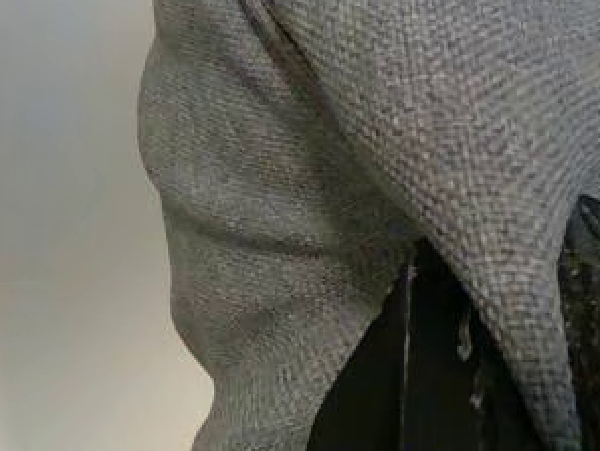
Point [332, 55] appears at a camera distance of 9.5 cm.
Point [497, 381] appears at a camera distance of 6.8 cm.
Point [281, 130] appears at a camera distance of 11.8 cm.
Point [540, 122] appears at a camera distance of 8.1 cm.
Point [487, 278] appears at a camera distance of 7.1 cm.
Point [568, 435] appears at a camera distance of 6.6 cm.
